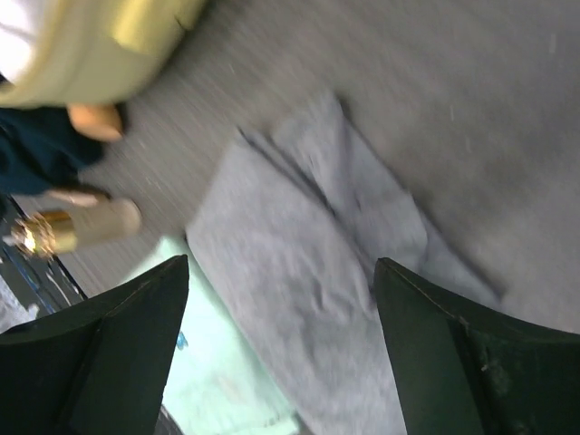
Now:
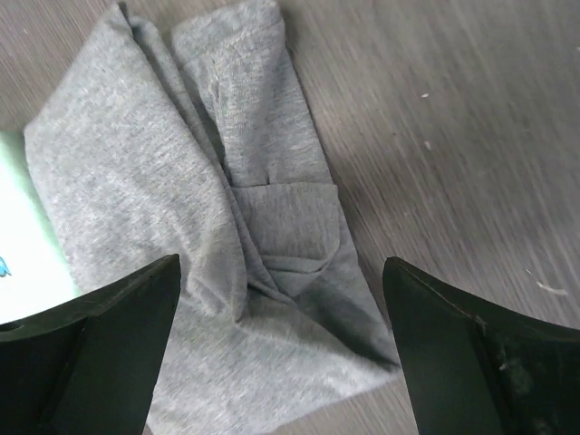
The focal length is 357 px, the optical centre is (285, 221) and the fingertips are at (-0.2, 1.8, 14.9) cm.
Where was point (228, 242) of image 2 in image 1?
[345, 258]
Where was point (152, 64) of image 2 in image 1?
[266, 157]
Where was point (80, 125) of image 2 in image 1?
[228, 210]
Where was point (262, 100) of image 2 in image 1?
[340, 155]
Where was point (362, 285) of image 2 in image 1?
[458, 265]
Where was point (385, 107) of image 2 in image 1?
[426, 132]
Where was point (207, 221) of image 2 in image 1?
[325, 248]
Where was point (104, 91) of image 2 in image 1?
[240, 184]
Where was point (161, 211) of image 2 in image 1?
[293, 251]
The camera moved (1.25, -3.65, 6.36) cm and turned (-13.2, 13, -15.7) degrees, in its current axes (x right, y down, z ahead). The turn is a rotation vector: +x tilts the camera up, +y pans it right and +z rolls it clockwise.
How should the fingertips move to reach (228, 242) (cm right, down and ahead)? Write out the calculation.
Match in image 1: (345, 258)
Lens distortion: small
Corrected for the turn = (345, 258) rotated by (13.2, -13, 15.7) degrees = (263, 180)
Parallax in y = 180 - 242 = -62 px
Pixels from centre = 180 - 221 = -41 px
Depth = (focal length * move down - pixels from centre * move ahead) / parallax = (357 * (-3.65) - (-41) * 6.36) / (-62) = (-1303.05 - (-260.76)) / (-62) = -1042.29 / (-62) = 16.8 cm
Right of the camera = (x - centre x) * depth / focal length = (228 - 285) * 16.8 / 357 = -2.7 cm
Down from the camera = (y - centre y) * depth / focal length = (242 - 221) * 16.8 / 357 = 1.0 cm
Offset = (right, down, depth) - fingertips = (-2.7, 1.0, 16.8) - (-0.2, 1.8, 14.9) = (-2.5, -0.8, 1.9) cm
Is that point where the fingertips would close? no
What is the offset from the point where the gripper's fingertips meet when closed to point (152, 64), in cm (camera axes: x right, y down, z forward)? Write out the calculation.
Match in image 1: (266, 157)
Lens distortion: small
Corrected for the turn = (266, 157) rotated by (13.2, -13, 15.7) degrees = (211, 49)
Parallax in x = 211 - 152 = 59 px
Pixels from centre = 211 - 285 = -74 px
Depth = (focal length * move right - pixels from centre * move ahead) / parallax = (357 * 1.25 - (-74) * 6.36) / 59 = (446.25 - (-470.64)) / 59 = 916.89 / 59 = 15.5 cm
Right of the camera = (x - centre x) * depth / focal length = (152 - 285) * 15.5 / 357 = -5.8 cm
Down from the camera = (y - centre y) * depth / focal length = (64 - 221) * 15.5 / 357 = -6.8 cm
Offset = (right, down, depth) - fingertips = (-5.8, -6.8, 15.5) - (-0.2, 1.8, 14.9) = (-5.6, -8.6, 0.6) cm
Is that point where the fingertips would close? no
